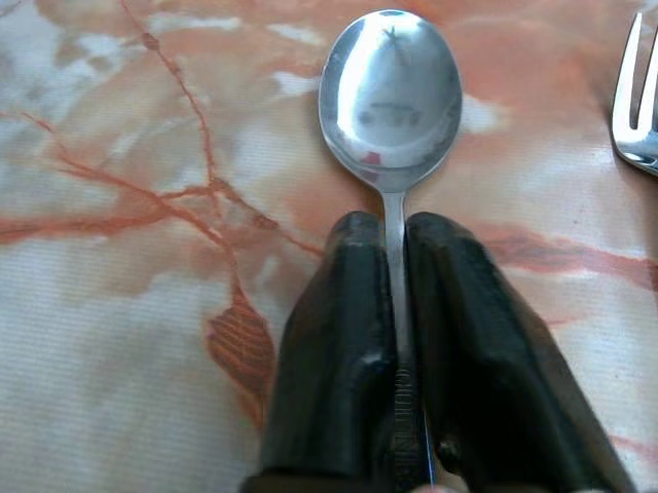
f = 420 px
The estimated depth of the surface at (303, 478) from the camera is 4 in.
